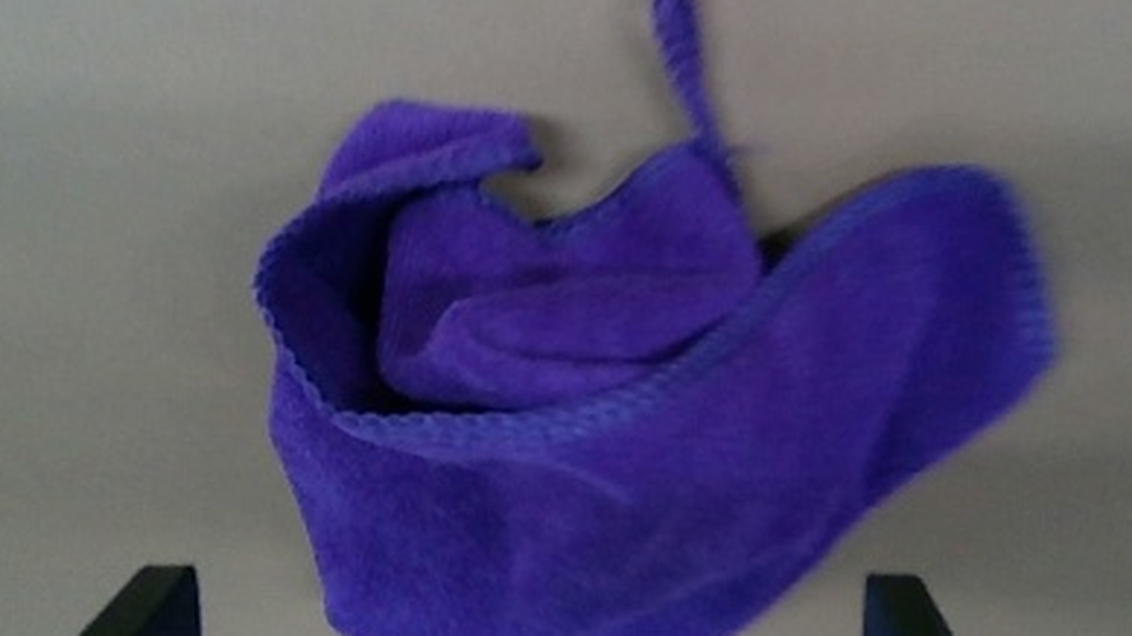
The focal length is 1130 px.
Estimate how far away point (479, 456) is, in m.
0.212
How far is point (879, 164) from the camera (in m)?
0.249
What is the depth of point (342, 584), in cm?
24.6
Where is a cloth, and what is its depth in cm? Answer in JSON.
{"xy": [573, 436], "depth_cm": 20.4}
